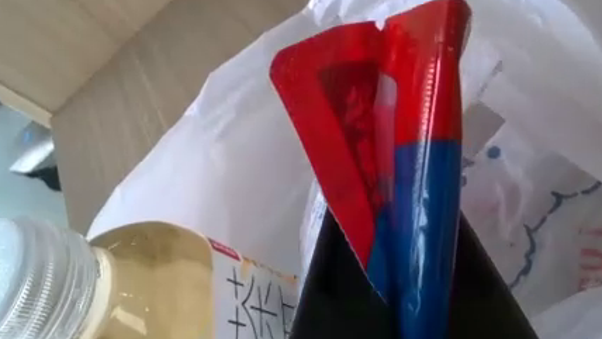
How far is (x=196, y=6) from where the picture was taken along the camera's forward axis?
19.32 inches

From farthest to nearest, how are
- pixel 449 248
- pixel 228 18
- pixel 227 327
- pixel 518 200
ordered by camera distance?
pixel 228 18 → pixel 518 200 → pixel 227 327 → pixel 449 248

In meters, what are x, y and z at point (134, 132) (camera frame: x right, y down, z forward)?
(-0.151, -0.033, 0.437)

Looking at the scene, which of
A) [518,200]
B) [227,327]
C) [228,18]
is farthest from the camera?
[228,18]

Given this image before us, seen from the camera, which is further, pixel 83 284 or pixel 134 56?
pixel 134 56

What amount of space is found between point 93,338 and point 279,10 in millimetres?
344

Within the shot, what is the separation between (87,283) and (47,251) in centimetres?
1.4

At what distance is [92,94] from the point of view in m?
0.52

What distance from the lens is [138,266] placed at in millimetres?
141

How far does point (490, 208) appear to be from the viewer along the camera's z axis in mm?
224

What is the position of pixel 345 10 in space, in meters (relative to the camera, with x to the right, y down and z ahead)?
(0.026, -0.091, 0.266)

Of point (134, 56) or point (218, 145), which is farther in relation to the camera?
point (134, 56)

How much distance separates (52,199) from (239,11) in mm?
1603

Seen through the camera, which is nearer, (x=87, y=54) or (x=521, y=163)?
(x=521, y=163)

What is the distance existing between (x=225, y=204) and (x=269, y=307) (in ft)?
0.37

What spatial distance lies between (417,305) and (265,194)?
0.22 m

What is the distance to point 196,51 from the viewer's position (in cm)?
45.1

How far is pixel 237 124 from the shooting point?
0.28m

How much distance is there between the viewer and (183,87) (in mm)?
433

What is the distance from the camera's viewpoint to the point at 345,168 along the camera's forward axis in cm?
7.7

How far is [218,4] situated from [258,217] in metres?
0.27

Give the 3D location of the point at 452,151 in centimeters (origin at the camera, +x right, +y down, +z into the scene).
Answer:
(2.3, -0.3, 6.8)

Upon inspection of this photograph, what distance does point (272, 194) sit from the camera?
11.17 inches
